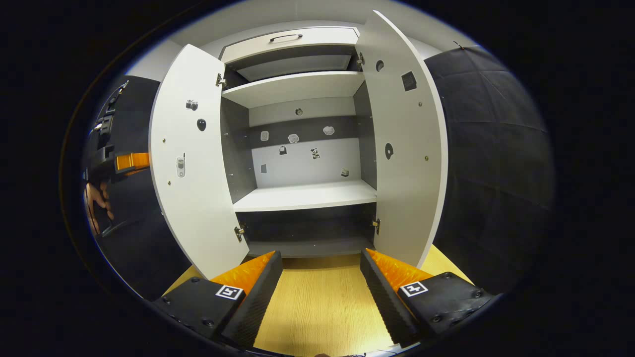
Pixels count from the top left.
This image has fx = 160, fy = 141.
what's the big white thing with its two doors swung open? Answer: a cabinet
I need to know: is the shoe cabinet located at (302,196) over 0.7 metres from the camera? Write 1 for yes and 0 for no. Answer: 0
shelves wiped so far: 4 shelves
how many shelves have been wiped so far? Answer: 4 shelves have been wiped so far.
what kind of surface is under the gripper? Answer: a light wooden surface
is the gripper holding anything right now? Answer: no, it's empty
